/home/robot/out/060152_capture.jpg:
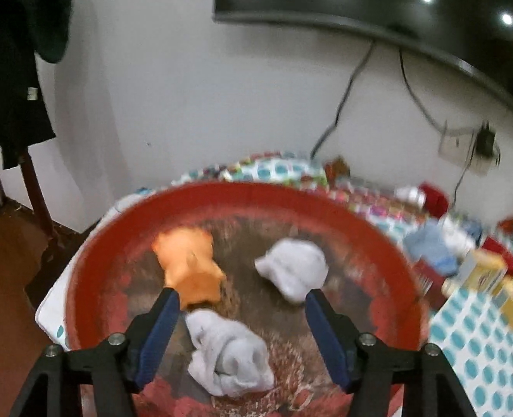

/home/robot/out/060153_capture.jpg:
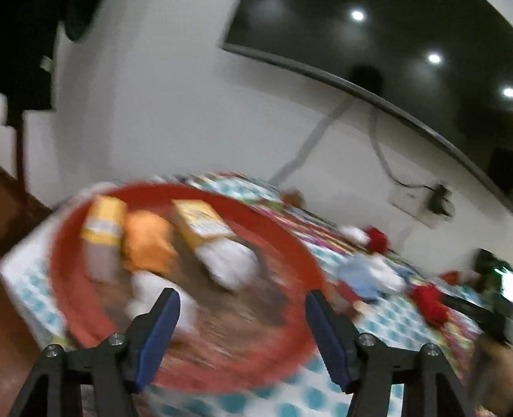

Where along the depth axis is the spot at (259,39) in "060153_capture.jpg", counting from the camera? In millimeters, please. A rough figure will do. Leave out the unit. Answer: 407
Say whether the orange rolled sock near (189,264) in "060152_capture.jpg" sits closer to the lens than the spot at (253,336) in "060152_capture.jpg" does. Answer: no
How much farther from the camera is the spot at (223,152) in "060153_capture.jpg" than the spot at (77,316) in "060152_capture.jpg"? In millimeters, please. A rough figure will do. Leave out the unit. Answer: 490
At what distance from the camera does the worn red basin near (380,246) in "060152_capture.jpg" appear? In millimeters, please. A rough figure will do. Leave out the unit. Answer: 251
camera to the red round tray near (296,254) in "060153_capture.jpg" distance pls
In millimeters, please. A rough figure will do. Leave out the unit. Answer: 347
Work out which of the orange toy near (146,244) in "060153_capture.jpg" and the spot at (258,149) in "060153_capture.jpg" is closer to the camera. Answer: orange toy near (146,244) in "060153_capture.jpg"
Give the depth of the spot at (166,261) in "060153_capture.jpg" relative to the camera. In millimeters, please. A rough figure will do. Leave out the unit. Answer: 237
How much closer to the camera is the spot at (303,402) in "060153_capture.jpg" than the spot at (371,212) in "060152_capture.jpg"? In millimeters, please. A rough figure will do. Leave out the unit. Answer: 219
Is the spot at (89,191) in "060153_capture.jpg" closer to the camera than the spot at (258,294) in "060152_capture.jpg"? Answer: no
